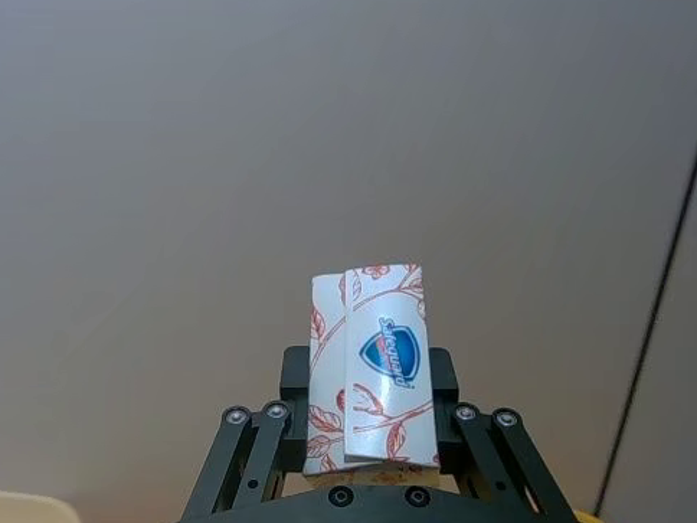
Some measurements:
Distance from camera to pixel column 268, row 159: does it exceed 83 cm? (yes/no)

No.

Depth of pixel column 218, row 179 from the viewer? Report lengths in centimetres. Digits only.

33.8

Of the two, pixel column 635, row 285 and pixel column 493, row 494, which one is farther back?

pixel column 635, row 285

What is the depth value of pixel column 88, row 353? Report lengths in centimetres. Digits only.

38.6

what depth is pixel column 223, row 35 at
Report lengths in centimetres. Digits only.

30.8

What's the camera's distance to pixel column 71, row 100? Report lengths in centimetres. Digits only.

32.4

